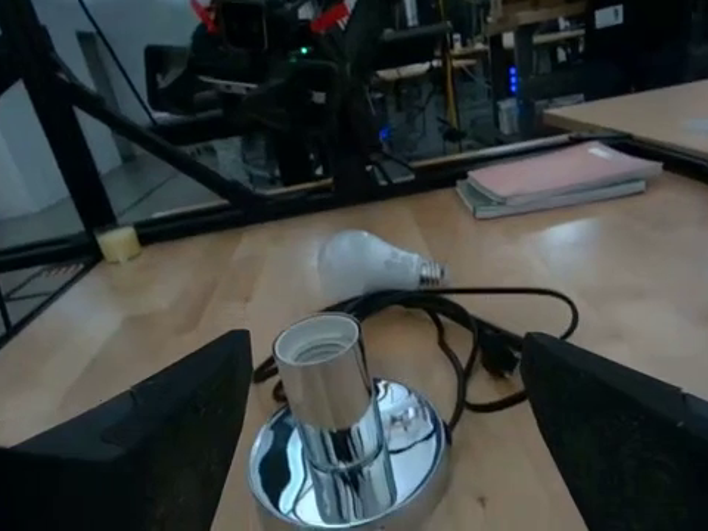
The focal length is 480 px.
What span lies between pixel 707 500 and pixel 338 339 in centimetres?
15.7

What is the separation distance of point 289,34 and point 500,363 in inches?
14.69

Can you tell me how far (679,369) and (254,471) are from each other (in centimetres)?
23.0

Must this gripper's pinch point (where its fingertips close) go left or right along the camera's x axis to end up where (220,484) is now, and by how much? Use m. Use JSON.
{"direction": "left", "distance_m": 0.032}

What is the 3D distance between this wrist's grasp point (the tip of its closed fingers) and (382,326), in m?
0.25

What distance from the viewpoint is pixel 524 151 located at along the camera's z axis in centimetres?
70.3

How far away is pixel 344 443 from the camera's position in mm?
215

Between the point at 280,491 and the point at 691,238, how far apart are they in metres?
0.39

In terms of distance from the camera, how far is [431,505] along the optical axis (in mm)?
209

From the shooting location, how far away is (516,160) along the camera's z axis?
67.5cm

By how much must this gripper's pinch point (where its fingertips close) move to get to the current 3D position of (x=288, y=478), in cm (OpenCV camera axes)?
(-3.8, 8.1, 11.2)

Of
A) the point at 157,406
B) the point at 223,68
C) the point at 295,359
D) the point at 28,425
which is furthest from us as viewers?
the point at 223,68

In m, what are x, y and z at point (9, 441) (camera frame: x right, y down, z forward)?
(-0.222, 0.114, 0.297)

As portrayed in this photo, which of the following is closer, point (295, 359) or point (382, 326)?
point (295, 359)

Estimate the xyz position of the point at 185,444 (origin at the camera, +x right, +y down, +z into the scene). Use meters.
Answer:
(-0.026, 0.028, 0.073)

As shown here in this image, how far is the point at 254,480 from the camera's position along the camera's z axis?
223 mm

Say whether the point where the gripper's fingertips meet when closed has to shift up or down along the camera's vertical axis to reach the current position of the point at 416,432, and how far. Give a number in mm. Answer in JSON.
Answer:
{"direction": "down", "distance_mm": 63}

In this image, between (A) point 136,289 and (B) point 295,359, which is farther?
(A) point 136,289

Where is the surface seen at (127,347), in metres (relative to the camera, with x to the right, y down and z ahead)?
(-0.198, 0.071, 0.408)

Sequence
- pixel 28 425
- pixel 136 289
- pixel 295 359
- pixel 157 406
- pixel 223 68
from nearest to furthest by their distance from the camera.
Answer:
pixel 157 406 < pixel 295 359 < pixel 28 425 < pixel 223 68 < pixel 136 289

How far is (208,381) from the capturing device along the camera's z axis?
0.08 m

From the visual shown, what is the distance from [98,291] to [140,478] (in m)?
0.58

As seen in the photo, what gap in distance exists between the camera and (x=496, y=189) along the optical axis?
0.55 metres

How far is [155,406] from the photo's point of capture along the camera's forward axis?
69 mm

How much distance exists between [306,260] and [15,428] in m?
0.30

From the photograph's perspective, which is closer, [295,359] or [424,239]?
[295,359]

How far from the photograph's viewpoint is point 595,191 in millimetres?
524
